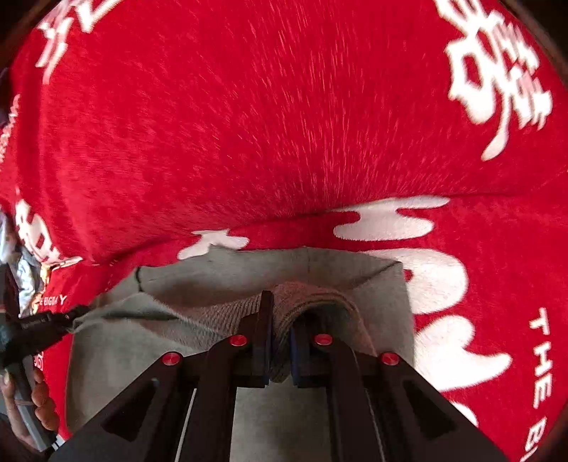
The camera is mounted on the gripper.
Q1. How far do you reckon point column 196, row 221 is from the grey garment @ column 220, row 270? Tell me briefly.
A1. Roughly 5.6 centimeters.

Q2. How far do you reckon point column 431, row 100 is from point column 155, row 211? Tell me briefly.
A2. Roughly 24.3 centimeters.

Q3. How far do you reckon point column 257, row 428 is from point column 249, row 62? Tell me briefly.
A3. Roughly 23.8 centimeters.

Q4. How far do you reckon point column 145, row 145 is from point column 344, row 363? Tell me briefly.
A4. Roughly 18.8 centimeters.

Q5. i need the depth for the grey garment @ column 220, row 270
Tell me briefly.
A5. 21.7 centimeters or so.

Q6. For point column 155, row 211 and point column 257, row 428, whose distance to the camera is larger? Tell me briefly.
A6. I'd go with point column 155, row 211.

Q7. Depth check: which is nearer the camera, point column 196, row 221 or point column 431, row 100? Tell me briefly.
A7. Point column 431, row 100, by the look of it.

